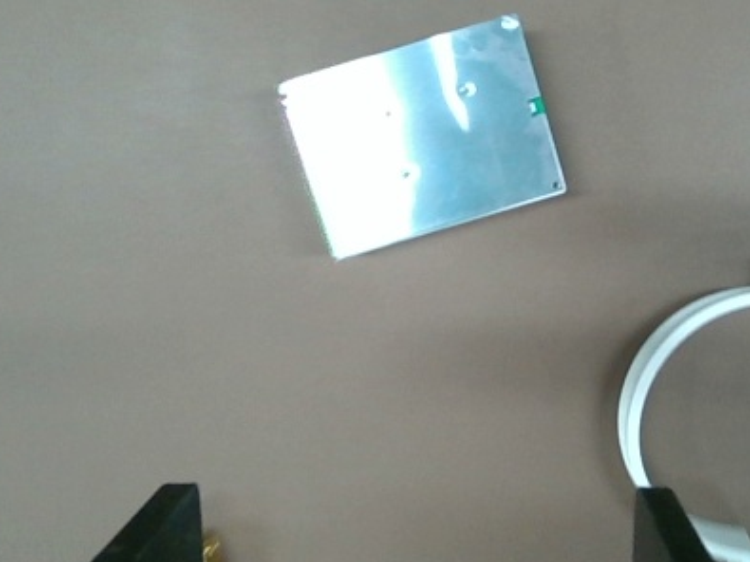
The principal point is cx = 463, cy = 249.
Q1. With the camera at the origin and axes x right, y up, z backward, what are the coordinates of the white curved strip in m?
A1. [0.160, -0.178, -0.441]

